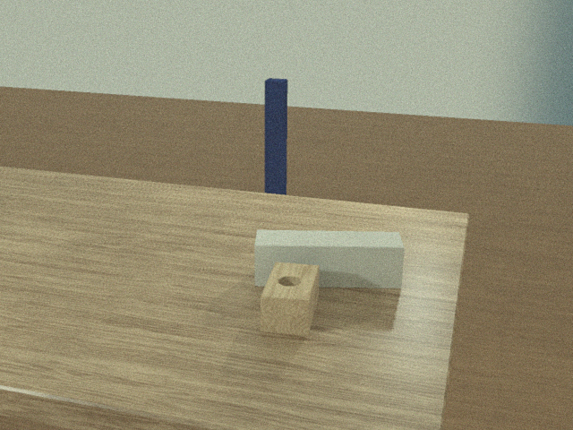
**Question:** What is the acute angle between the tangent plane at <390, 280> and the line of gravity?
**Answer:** 0°.

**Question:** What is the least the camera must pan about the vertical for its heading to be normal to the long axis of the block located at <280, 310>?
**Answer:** 80°.

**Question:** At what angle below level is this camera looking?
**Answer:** 21°.

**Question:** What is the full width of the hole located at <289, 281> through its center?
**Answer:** 2 cm.

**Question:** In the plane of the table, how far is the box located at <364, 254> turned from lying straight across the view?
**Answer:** 1°.

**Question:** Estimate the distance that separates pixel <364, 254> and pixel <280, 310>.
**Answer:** 13 cm.

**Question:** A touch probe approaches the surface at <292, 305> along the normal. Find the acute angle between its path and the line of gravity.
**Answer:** 90°.

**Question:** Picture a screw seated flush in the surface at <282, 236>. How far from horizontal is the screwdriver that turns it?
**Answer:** 90°.

